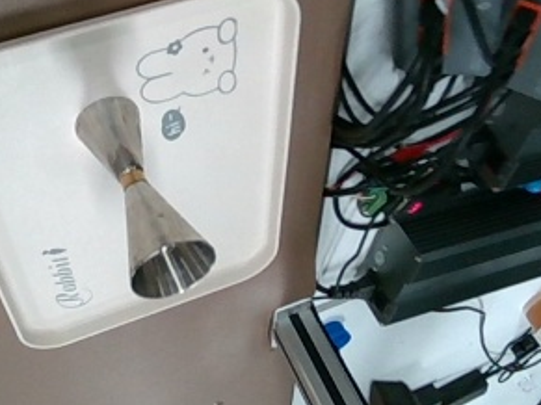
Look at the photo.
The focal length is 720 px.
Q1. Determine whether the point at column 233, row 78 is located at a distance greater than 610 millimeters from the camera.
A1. No

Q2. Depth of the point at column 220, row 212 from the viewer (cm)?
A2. About 55.5 centimeters

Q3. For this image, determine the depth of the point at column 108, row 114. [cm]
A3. About 42.1 centimeters

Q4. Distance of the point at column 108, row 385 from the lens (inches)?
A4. About 27.4 inches

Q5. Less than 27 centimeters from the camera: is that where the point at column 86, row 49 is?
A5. No

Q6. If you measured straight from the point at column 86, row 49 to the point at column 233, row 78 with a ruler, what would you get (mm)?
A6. About 103 millimeters

